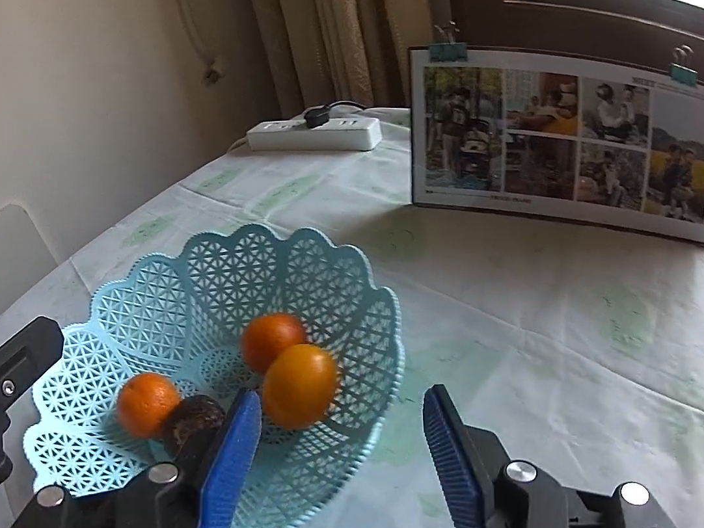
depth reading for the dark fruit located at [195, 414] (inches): 7.4
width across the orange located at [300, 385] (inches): 1.4
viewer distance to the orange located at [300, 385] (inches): 7.2
